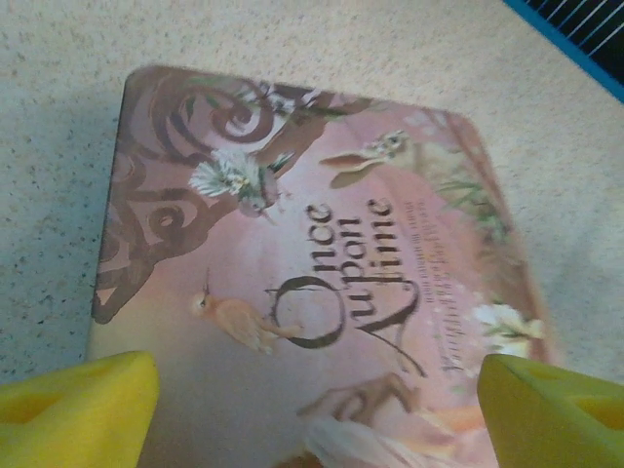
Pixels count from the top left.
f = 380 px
The surface at (471, 446) — depth? The depth is 13.2 cm.
Say the depth of the surface at (222, 142). It's roughly 15.4 cm from the lens.
Tell me how far into the scene the surface at (278, 135) sits, measured from the camera. Depth: 16.5 cm.
Work out how far the surface at (471, 446) is from the surface at (516, 127). I'd say 33.3 cm.
Does the surface at (227, 169) lie farther from the camera than the surface at (516, 127)? no
Tell me how much more distant the surface at (553, 27) is than the surface at (141, 413). Looks like 42.3 cm.
